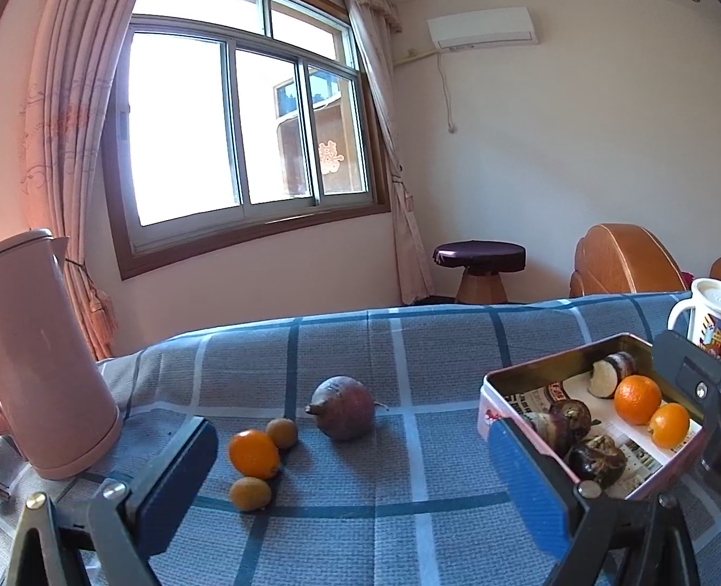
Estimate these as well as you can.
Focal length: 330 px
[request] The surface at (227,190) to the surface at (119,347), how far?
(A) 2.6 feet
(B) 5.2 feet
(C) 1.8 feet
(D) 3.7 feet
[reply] A
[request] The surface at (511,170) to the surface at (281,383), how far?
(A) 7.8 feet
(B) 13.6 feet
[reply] A
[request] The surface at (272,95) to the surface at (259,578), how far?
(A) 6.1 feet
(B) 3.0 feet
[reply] A
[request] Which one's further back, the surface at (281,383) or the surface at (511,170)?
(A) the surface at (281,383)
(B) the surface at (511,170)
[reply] B
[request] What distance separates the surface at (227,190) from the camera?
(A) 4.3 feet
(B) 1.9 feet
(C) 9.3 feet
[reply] A
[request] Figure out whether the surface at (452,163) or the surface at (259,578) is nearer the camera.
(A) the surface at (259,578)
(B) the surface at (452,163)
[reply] A
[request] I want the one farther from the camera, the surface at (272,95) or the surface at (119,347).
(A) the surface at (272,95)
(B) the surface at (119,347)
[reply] A
